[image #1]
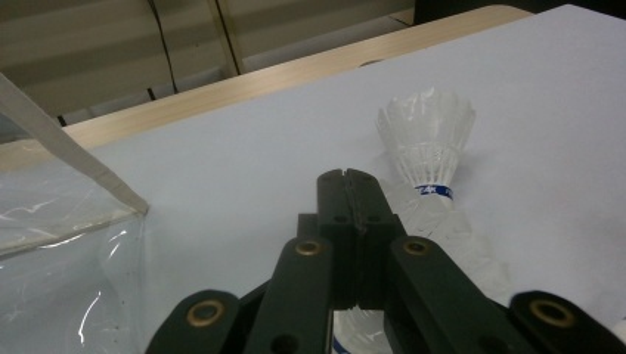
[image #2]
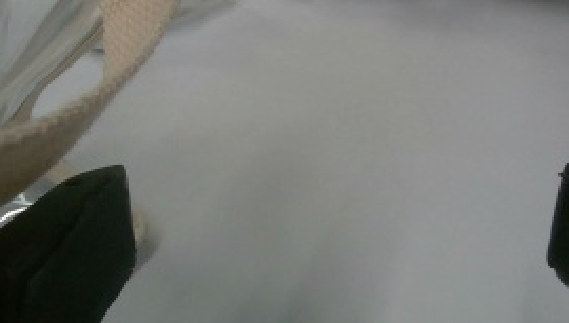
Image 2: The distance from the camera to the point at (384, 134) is 232 millimeters.
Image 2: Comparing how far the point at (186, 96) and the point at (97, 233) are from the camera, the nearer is the point at (97, 233).
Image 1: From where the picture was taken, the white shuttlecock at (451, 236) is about 178 millimeters away.
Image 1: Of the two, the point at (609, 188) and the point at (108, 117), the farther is the point at (108, 117).
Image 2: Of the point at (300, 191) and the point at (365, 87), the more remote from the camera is the point at (365, 87).
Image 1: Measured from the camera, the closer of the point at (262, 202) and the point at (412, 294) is the point at (412, 294).
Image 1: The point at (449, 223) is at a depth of 180 millimeters.
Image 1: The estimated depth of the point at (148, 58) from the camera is 1225 millimeters.
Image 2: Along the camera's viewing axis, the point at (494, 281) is 174 millimeters out.
